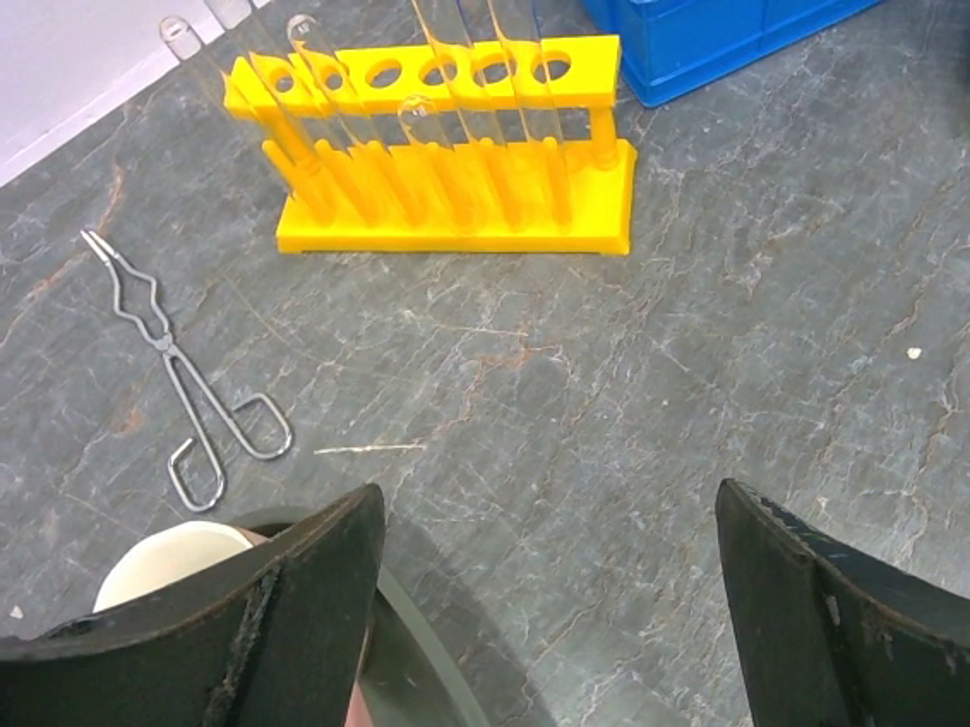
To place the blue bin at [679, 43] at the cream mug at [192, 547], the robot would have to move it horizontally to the left in the image.
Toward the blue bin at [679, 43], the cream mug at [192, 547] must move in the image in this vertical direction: up.
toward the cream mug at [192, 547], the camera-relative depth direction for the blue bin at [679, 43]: closer
